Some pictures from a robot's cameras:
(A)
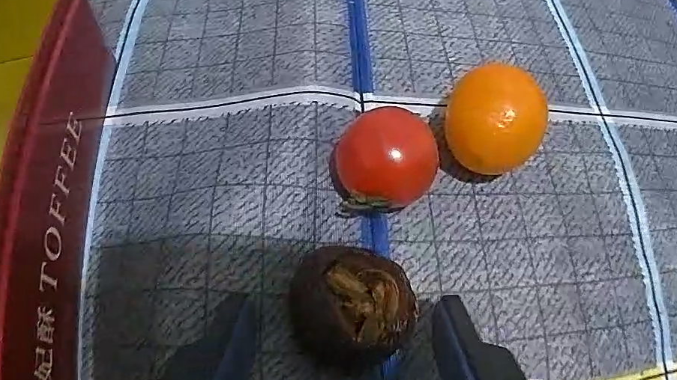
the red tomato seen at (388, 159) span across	32 mm
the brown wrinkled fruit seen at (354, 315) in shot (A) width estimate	35 mm
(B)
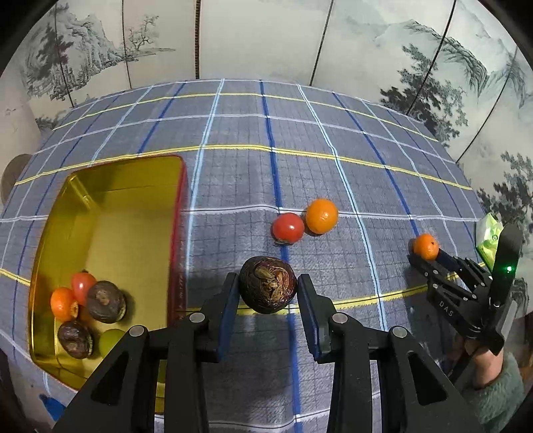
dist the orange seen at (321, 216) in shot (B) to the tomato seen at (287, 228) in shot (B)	38 mm
